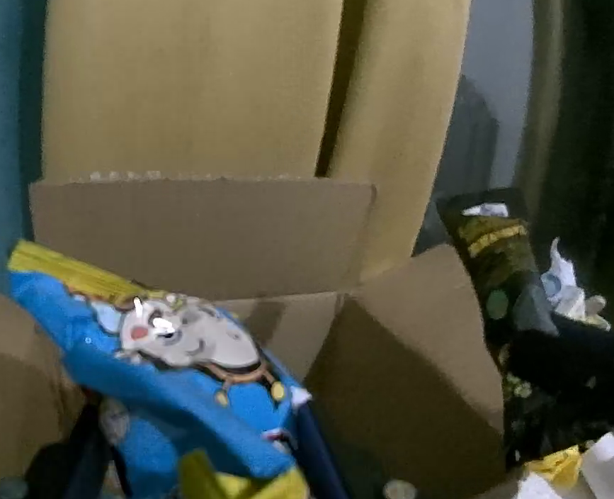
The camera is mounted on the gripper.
- What depth would a depth sensor at the camera report for the surface at [380, 249]? Tell me briefly.
- About 391 millimeters.
- what depth is the surface at [479, 445] at
Answer in a sentence.
- It's about 252 millimeters away.
- The surface at [81, 117] from the surface at [381, 363], distance? Tell me briefly.
- Straight line: 293 millimeters.
- depth check: the surface at [297, 310] beyond the surface at [212, 40]? Reply YES or NO.
- YES
- Now find how far the surface at [212, 40] is from the surface at [380, 249]. Tell me briefly.
- Somewhere around 230 millimeters.
- Which one is closer up, the surface at [81, 117] or the surface at [345, 402]? Answer in a sentence.
- That would be the surface at [81, 117].
- what is distance between the surface at [297, 310] and the surface at [479, 445]
Answer in a sentence.
- My estimate is 197 millimeters.
